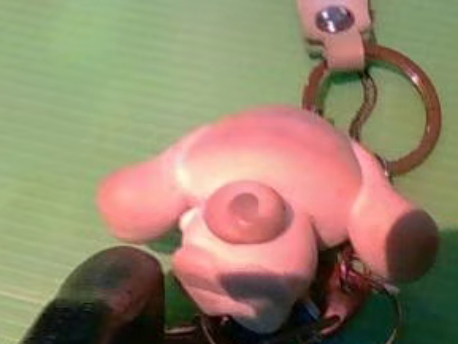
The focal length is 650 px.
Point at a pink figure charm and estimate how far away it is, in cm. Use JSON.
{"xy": [260, 211], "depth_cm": 9.2}
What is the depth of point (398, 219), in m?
0.095
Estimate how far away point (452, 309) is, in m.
0.110
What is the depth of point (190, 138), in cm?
10.2
